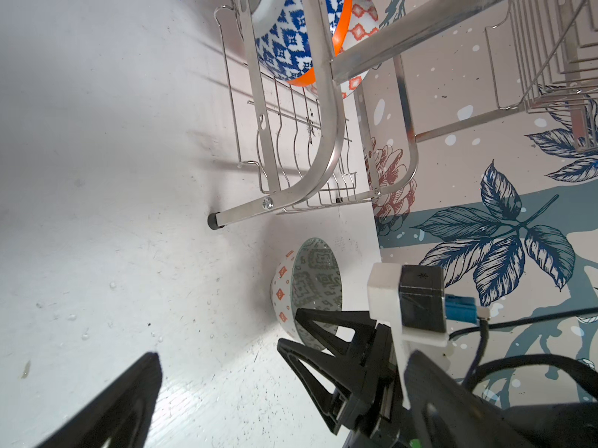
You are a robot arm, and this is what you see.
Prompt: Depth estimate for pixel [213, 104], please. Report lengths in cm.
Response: 26.8

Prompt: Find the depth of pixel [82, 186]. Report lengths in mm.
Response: 162

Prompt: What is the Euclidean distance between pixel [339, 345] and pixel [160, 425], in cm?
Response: 16.7

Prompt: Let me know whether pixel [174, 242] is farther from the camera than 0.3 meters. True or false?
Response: false

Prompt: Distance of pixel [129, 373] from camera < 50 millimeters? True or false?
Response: false

